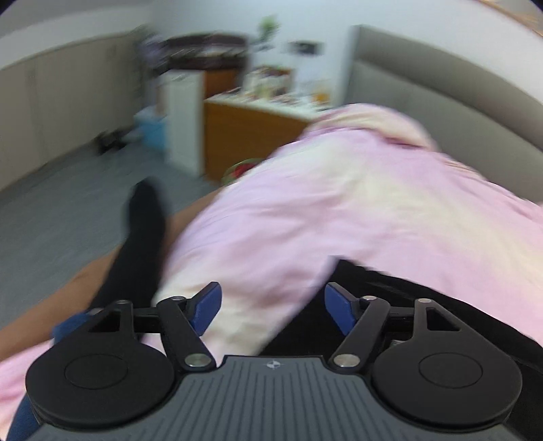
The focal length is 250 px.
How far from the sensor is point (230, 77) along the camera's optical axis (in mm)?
1394

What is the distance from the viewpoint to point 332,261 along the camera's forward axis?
1.186 ft

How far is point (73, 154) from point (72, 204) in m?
1.015

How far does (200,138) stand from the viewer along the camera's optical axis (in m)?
1.538

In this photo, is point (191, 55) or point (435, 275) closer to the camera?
point (435, 275)

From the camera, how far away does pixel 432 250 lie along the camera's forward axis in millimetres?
404

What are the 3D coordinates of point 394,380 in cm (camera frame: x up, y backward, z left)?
(-3.8, -4.8, -3.0)

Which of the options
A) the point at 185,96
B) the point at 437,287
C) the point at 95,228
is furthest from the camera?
the point at 185,96

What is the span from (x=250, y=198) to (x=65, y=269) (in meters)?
1.136

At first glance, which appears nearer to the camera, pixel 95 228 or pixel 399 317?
pixel 399 317

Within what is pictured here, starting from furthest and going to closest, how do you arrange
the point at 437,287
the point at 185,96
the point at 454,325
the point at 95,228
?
the point at 185,96, the point at 95,228, the point at 437,287, the point at 454,325

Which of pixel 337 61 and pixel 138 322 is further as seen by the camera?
pixel 337 61

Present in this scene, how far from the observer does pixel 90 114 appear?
6.020ft

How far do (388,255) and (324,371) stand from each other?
0.374 meters

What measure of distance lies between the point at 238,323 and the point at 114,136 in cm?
242.9

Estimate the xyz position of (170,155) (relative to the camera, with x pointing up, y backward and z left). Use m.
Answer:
(0.548, -1.788, 0.806)

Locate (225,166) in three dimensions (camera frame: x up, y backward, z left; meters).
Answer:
(0.362, -1.491, 0.296)

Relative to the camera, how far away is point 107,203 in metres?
1.314

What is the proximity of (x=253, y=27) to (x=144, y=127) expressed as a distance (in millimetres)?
1317

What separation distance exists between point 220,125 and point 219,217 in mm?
1200

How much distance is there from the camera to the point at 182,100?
149.3 centimetres

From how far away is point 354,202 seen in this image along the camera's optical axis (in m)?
0.485

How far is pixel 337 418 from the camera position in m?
0.040
